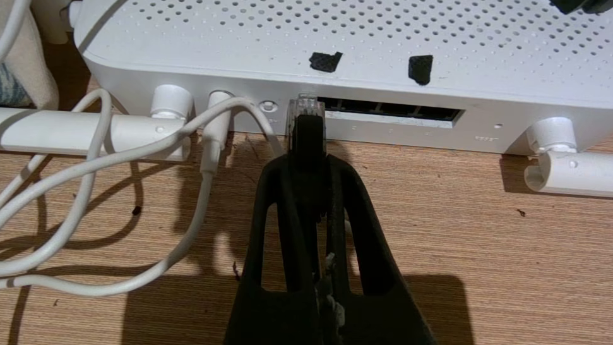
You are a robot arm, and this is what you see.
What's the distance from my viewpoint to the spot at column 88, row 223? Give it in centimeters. It's 13.6 centimeters away.
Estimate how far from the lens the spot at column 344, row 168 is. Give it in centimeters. Roughly 11.8 centimeters.
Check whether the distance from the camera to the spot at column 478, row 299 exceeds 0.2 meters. no
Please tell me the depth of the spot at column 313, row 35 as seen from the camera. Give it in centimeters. 13.7 centimeters.
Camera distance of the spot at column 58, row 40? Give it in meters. The depth is 0.152 meters.
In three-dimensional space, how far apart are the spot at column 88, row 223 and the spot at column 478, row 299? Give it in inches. Close to 5.3 inches.
